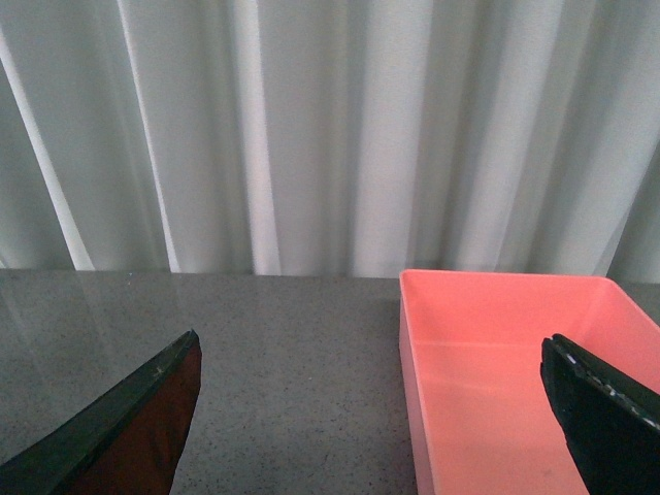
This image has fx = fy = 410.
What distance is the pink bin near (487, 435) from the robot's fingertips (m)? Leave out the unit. 0.383
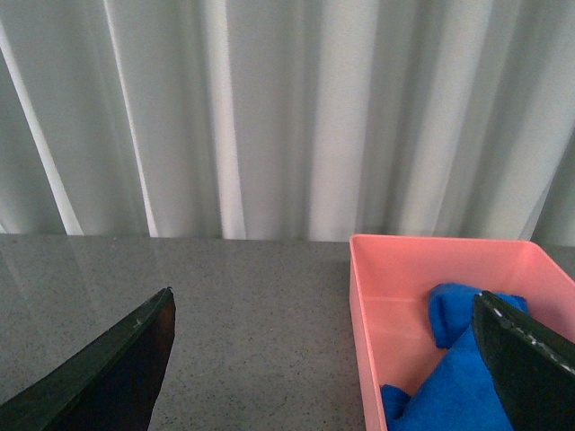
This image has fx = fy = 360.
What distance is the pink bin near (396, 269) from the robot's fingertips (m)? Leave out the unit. 0.437
